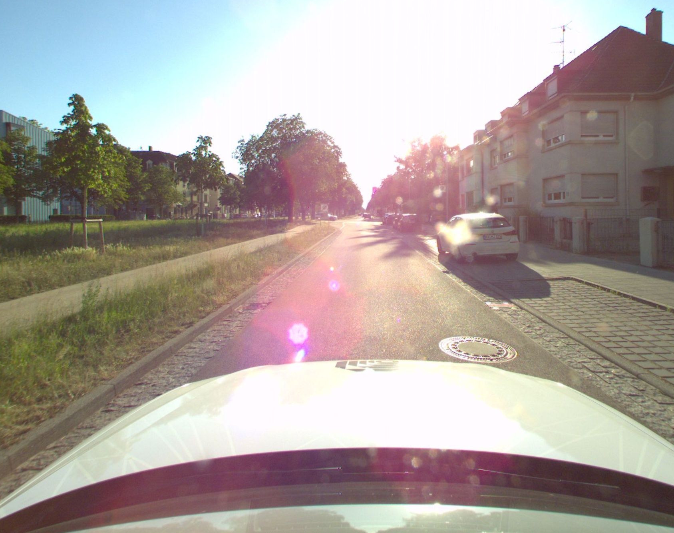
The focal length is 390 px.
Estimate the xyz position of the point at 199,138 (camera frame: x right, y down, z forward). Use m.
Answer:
(-7.09, -6.60, 19.92)

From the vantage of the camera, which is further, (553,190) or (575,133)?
(553,190)

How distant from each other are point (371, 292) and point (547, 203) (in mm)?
17488

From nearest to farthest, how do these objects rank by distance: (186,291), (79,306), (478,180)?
(79,306)
(186,291)
(478,180)

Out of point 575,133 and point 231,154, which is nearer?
point 575,133

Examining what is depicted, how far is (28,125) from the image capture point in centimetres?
5522

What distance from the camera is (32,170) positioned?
128 feet

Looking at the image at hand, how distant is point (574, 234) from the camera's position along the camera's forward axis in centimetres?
1254

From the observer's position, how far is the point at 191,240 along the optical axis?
54.8ft

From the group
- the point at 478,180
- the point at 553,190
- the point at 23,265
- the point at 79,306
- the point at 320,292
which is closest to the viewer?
the point at 79,306

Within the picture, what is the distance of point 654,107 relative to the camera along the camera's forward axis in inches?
670

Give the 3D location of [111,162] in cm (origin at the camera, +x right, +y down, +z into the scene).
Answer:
(-675, -314, 1185)

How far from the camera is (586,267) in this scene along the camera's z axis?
9.27 metres

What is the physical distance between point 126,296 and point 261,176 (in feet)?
112

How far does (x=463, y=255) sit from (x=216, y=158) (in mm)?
13915

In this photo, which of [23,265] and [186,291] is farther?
[23,265]

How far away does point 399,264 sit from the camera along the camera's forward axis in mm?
11069

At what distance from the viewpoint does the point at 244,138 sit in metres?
38.9

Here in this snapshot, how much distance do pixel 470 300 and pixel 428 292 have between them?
81 centimetres

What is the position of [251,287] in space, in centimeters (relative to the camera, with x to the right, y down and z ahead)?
(-167, 38, 798)

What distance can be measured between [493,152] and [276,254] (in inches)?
932

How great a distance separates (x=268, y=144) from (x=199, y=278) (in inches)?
1366

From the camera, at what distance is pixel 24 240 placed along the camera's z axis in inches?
480
